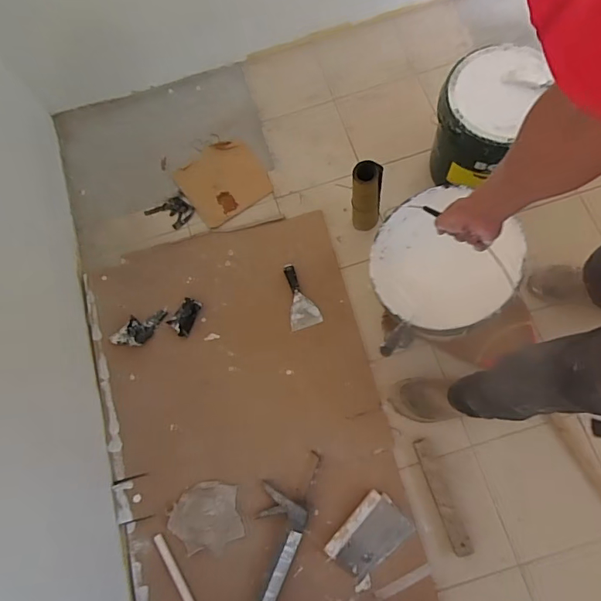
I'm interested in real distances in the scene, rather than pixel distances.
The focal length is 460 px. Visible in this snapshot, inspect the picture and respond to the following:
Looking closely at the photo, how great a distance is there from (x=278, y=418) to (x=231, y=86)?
1242 mm

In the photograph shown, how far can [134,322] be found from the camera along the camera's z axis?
147.0 centimetres

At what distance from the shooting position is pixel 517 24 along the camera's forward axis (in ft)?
5.657

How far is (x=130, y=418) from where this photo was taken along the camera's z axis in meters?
1.398

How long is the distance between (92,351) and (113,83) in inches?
39.80

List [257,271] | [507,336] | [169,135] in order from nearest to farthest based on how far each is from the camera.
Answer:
[507,336], [257,271], [169,135]

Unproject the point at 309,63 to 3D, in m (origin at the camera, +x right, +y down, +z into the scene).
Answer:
(0.033, -0.917, 1.768)

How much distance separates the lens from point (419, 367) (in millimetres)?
1371

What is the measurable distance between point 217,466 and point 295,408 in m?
0.278

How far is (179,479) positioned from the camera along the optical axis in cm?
134.2

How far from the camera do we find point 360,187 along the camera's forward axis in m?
1.251

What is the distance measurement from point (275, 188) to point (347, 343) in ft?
1.972

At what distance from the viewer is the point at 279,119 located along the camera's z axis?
169.8cm

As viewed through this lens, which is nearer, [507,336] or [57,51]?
[507,336]

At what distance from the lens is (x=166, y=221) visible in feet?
5.274

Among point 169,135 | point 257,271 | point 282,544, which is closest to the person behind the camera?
point 282,544

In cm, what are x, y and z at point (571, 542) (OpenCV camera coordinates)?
(73.7, 65.9, 124.9)

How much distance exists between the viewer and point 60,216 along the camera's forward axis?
5.235ft

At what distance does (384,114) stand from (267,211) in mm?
561

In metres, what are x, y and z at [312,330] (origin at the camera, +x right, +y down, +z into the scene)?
(0.039, 0.094, 1.434)

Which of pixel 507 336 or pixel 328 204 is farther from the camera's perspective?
pixel 328 204

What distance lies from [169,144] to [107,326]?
2.322 feet
